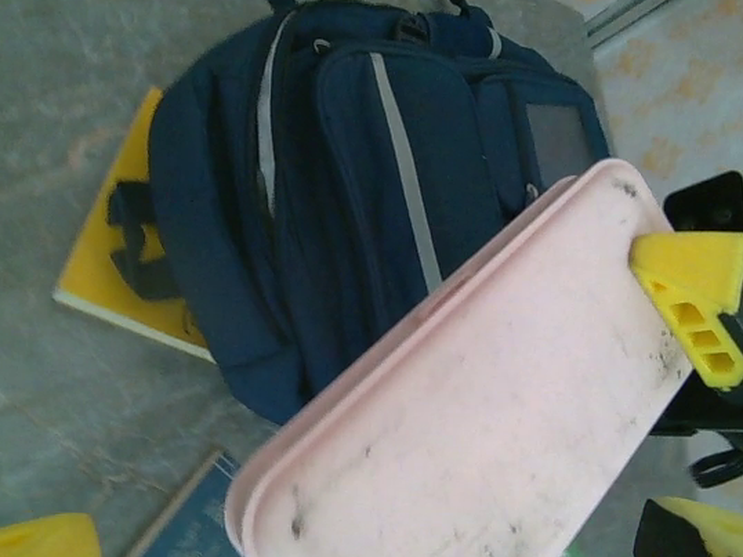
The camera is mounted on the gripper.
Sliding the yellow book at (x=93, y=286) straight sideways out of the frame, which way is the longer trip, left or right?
right
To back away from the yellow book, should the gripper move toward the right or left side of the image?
right
